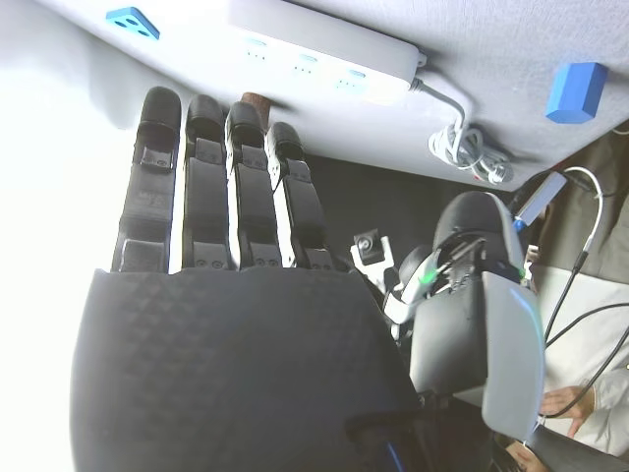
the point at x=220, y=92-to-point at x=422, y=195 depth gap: 7.7 inches
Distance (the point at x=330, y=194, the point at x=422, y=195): 8.1 inches
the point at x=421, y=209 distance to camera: 27.5 inches
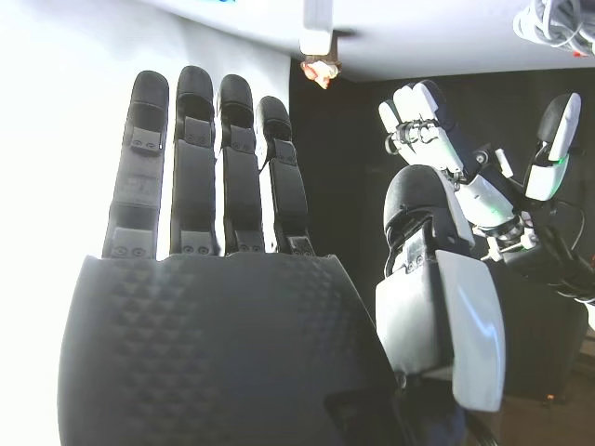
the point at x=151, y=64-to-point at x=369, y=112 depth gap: 13.0 inches
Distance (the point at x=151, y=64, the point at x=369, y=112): 20.5 inches
